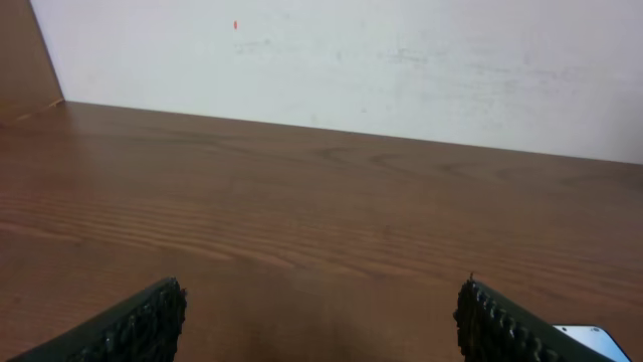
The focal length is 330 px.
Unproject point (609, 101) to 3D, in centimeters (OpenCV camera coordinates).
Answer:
(49.2, -13.9, 55.7)

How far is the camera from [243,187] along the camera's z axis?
16.85 inches

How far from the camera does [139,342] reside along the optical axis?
0.07m

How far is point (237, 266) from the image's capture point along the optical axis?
12.40 inches

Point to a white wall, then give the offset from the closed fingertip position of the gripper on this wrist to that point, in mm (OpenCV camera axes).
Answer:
(403, 60), offset (136, -240, 462)

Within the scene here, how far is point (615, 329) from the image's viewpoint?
288mm

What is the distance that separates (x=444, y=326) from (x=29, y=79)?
0.78m

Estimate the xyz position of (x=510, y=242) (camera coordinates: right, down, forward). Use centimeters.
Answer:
(21.7, 7.1, 37.7)

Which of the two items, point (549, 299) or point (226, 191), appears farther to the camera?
point (226, 191)

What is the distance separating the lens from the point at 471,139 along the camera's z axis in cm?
61.6

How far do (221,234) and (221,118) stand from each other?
330mm

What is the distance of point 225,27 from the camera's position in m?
0.56

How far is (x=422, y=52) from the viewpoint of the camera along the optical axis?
0.55 m

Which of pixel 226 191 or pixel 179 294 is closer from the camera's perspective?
pixel 179 294

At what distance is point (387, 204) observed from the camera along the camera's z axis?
42.3 centimetres

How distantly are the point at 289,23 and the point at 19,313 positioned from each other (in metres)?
0.51

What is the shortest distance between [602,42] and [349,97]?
0.41 meters

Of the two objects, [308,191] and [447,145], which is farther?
[447,145]
